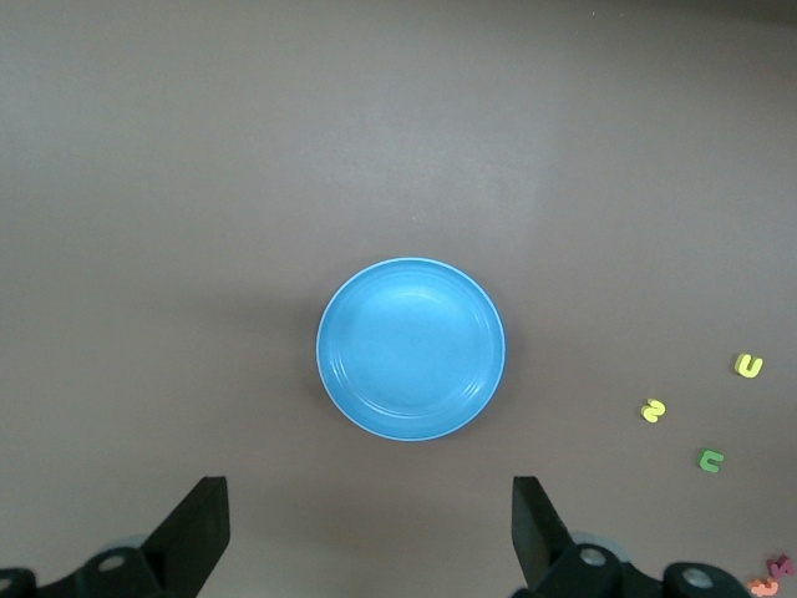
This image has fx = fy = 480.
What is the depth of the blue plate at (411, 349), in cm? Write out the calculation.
Physical span ≈ 19.8 cm
Edges: (316, 349), (504, 349)
Apparent span = 504 − 316 = 188 px
Distance from the camera = focal length × physical span / apparent span = 480 × 19.8 / 188 = 50.6 cm
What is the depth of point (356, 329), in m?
0.522
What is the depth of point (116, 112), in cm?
49.1
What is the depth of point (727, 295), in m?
0.522
